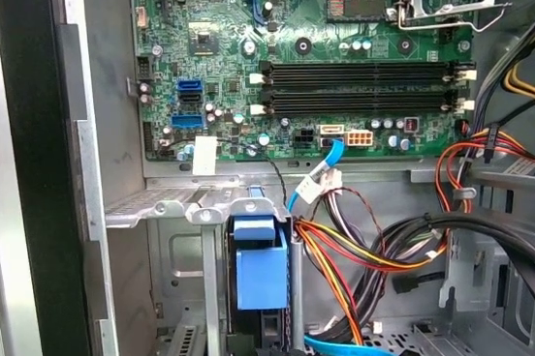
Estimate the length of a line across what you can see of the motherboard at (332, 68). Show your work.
Physical size ≈ 23.7 cm
Opposite edges: (136, 71), (473, 67)
Size in pixels = sqrt((473 - 136)^2 + (71 - 67)^2) = 337 px
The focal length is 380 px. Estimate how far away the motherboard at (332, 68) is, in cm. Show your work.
Depth = focal length * physical size / size in pixels = 380 * 23.7 / 337 = 26.7 cm
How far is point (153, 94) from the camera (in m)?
0.276
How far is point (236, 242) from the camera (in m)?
0.157
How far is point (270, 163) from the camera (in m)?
0.293
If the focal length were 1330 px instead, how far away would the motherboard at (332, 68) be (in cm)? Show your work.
Depth = focal length * physical size / size in pixels = 1330 * 23.7 / 337 = 93.5 cm
